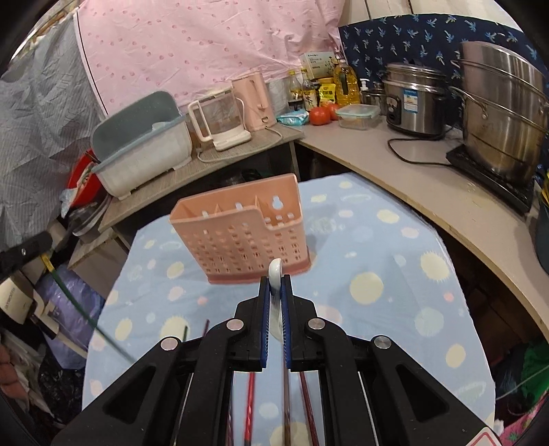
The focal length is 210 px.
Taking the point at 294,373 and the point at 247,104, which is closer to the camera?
the point at 294,373

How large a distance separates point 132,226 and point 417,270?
0.89 meters

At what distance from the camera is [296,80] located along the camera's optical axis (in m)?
0.93

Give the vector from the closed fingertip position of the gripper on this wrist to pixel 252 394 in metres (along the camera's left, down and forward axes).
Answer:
(0.032, 0.173, 0.084)

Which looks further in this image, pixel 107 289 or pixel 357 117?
pixel 107 289

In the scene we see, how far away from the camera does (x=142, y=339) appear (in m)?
0.30

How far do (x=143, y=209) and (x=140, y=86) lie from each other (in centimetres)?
56.8

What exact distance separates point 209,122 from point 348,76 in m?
0.62

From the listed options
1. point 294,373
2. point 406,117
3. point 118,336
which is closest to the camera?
point 294,373

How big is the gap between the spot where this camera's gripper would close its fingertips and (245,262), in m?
0.20

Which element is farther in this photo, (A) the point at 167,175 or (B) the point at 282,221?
(A) the point at 167,175

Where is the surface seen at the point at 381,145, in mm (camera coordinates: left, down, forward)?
(-326, -264, 566)

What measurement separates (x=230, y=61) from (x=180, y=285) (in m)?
0.96

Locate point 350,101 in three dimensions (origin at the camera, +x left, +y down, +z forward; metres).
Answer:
(-0.331, -0.577, 0.779)

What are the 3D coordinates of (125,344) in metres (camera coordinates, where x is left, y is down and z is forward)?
(0.289, 0.220, 0.289)

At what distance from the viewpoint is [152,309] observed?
0.35 metres

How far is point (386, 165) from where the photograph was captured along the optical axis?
18.82 inches

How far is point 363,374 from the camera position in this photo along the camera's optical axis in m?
0.06

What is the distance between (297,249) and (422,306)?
0.21 m

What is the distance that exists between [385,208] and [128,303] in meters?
0.60

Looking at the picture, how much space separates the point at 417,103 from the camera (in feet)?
1.58

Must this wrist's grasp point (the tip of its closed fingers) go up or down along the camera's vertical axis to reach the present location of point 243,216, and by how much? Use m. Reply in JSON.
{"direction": "up", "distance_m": 0.054}

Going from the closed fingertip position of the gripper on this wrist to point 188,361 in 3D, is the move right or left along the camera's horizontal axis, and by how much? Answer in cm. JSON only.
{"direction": "left", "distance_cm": 3.0}

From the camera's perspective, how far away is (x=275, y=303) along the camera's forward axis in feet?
0.40

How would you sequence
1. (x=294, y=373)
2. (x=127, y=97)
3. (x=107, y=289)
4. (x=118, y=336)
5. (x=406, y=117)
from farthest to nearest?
(x=107, y=289) → (x=127, y=97) → (x=406, y=117) → (x=118, y=336) → (x=294, y=373)

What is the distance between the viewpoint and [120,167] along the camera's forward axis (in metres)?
0.58

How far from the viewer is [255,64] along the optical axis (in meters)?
0.80
